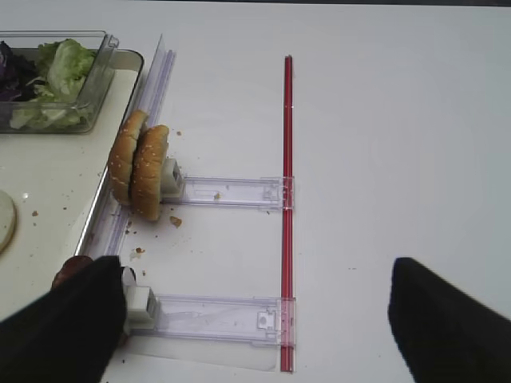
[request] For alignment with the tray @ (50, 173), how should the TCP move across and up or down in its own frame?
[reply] 21.9 centimeters to the left, 7.5 centimeters down.
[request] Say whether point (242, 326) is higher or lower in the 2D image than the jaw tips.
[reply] Lower.
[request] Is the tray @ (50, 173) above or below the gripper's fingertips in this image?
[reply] Above.
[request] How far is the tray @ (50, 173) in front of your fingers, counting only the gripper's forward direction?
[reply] 29.6 centimeters.
